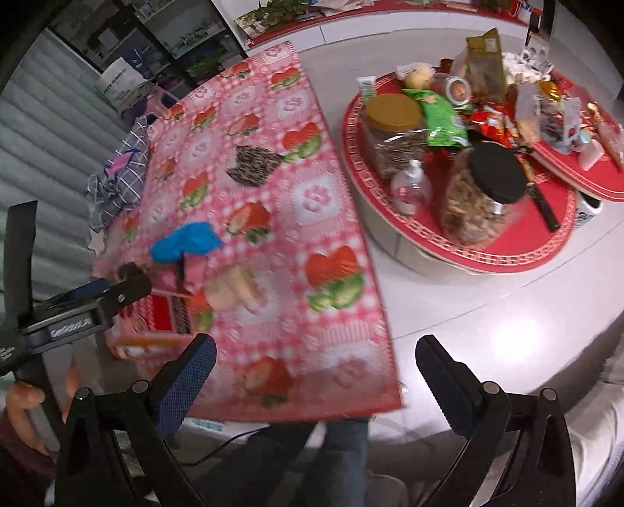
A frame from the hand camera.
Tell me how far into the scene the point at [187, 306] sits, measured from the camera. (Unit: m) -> 0.361
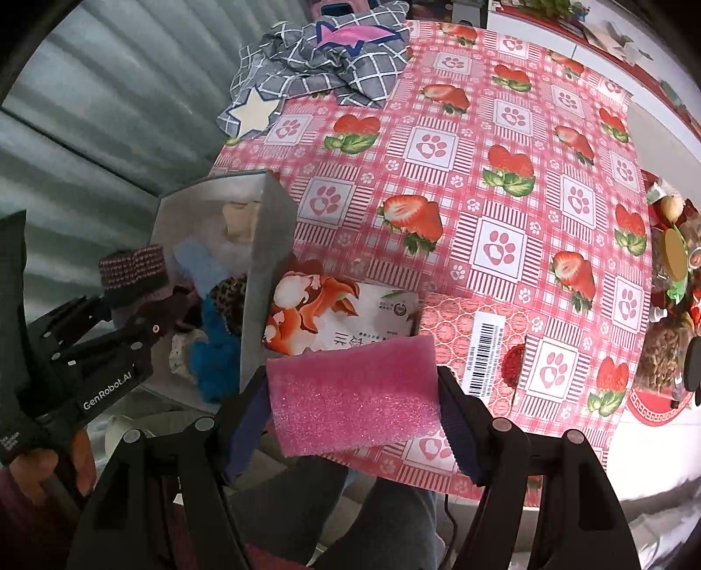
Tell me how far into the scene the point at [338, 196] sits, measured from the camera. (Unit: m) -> 0.355
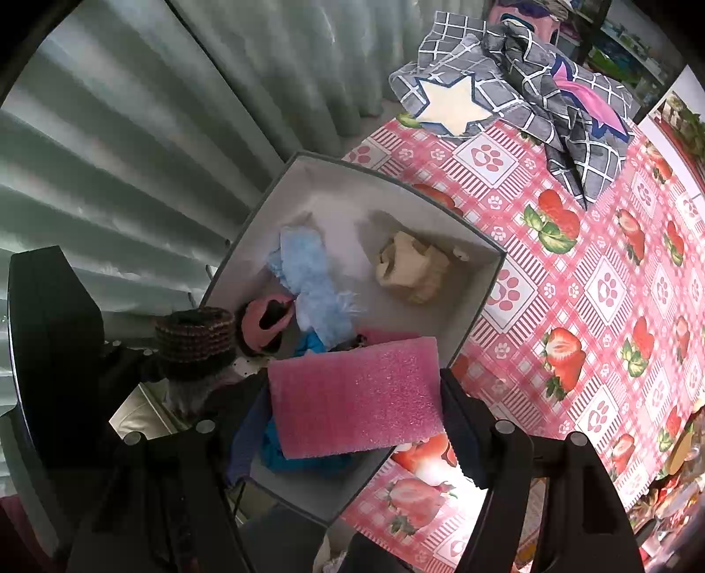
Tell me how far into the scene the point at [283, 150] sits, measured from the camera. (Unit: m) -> 0.716
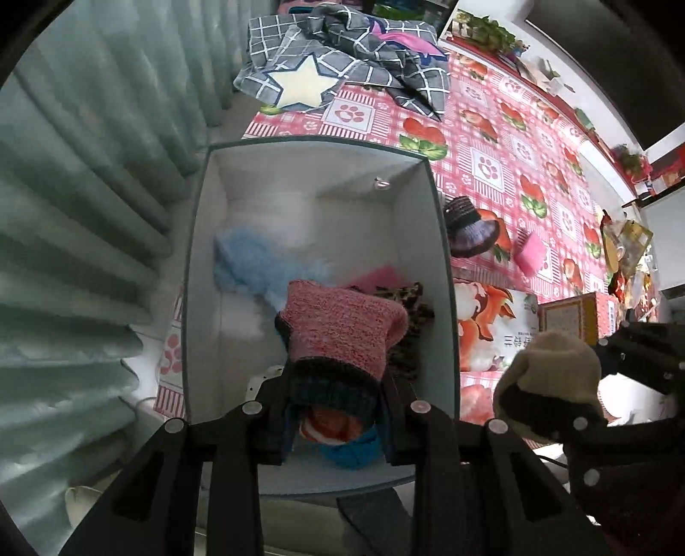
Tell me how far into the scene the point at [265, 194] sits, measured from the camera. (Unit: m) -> 0.274
